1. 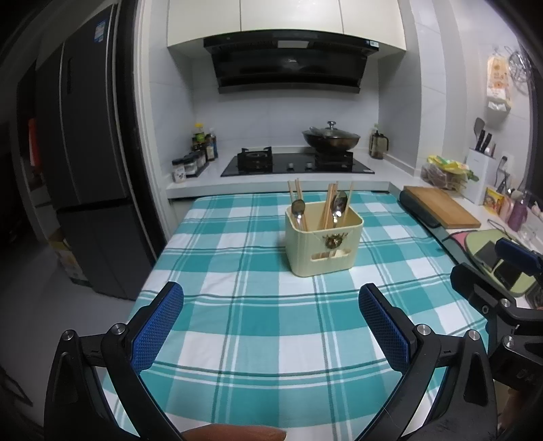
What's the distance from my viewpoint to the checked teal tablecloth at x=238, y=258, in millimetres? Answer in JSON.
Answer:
{"result_mm": 539}
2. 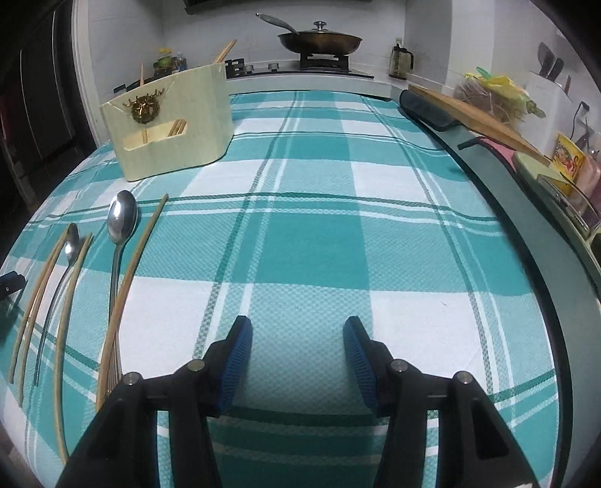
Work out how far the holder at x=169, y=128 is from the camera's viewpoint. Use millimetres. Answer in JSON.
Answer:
{"result_mm": 207}
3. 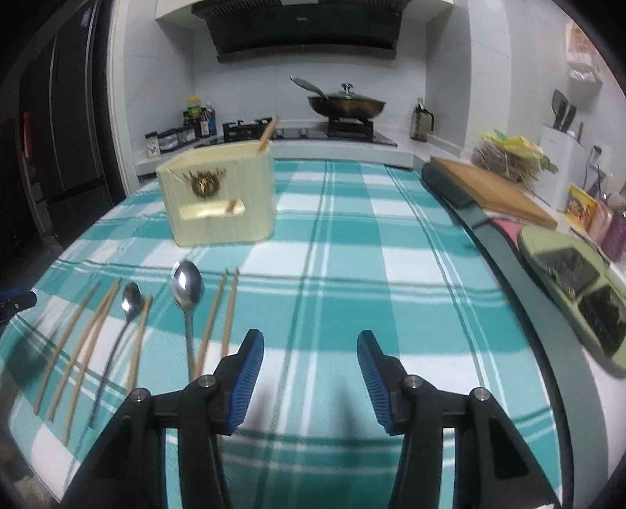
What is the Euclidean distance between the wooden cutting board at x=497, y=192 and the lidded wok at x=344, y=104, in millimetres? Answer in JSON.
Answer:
{"result_mm": 638}
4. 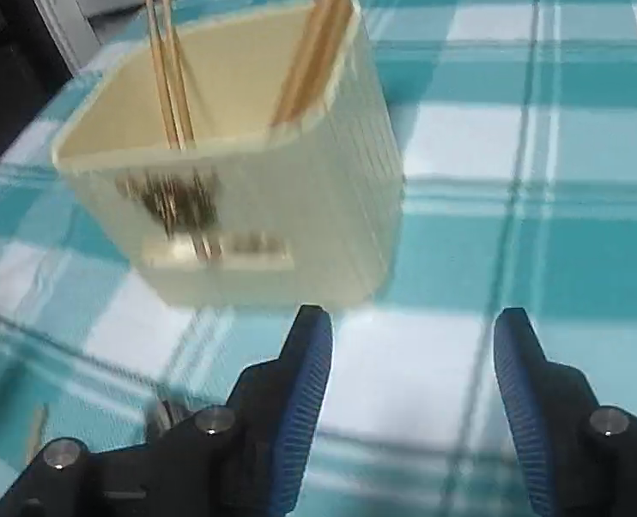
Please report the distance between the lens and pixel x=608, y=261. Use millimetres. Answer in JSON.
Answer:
{"result_mm": 257}
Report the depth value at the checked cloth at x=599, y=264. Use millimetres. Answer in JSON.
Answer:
{"result_mm": 258}
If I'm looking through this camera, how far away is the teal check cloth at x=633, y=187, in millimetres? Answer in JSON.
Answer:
{"result_mm": 279}
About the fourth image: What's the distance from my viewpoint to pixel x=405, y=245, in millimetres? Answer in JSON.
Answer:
{"result_mm": 312}
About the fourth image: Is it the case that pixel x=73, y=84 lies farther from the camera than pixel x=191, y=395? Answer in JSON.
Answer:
{"result": true}
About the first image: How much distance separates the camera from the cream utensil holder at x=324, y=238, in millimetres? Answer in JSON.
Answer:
{"result_mm": 420}
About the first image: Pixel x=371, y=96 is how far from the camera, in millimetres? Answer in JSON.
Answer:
{"result_mm": 1134}
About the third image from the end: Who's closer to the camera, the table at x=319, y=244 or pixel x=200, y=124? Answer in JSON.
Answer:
{"result": "table at x=319, y=244"}
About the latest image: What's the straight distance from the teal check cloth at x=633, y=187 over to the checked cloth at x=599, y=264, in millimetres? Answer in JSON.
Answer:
{"result_mm": 64}
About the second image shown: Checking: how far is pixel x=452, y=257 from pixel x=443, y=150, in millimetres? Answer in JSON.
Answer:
{"result_mm": 255}
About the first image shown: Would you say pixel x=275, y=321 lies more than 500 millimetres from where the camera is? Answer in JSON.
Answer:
{"result": false}
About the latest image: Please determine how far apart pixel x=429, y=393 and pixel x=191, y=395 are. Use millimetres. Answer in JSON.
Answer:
{"result_mm": 134}
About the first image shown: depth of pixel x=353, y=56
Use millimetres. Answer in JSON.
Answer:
{"result_mm": 834}
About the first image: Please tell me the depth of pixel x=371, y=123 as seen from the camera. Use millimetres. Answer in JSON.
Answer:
{"result_mm": 1234}
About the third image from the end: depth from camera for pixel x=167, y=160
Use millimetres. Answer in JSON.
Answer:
{"result_mm": 240}
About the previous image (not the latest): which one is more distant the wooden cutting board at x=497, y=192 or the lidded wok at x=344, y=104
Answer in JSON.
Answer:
{"result": "lidded wok"}
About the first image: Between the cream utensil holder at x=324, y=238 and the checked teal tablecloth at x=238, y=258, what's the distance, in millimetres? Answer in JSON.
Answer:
{"result_mm": 237}
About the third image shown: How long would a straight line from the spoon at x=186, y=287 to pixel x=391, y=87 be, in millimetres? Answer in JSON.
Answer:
{"result_mm": 1310}
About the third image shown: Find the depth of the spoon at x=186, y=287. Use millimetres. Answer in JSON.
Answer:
{"result_mm": 242}
